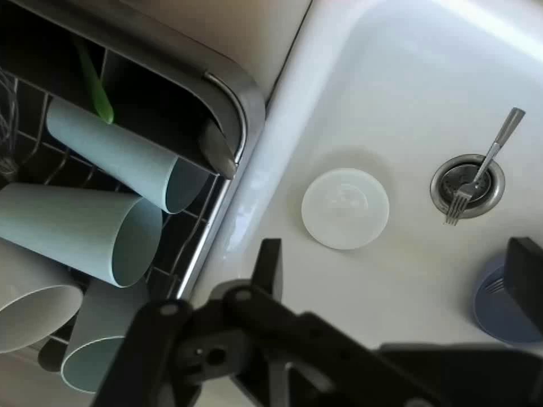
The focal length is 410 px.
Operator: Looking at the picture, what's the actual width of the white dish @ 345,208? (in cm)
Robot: around 13.8 cm
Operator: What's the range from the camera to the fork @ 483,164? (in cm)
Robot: around 64.0 cm
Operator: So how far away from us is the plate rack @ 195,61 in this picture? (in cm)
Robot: around 32.3 cm
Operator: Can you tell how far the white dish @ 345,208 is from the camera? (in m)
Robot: around 0.654 m
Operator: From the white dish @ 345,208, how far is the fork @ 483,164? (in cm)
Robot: around 22.4 cm
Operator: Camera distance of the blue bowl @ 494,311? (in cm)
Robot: around 68.8 cm
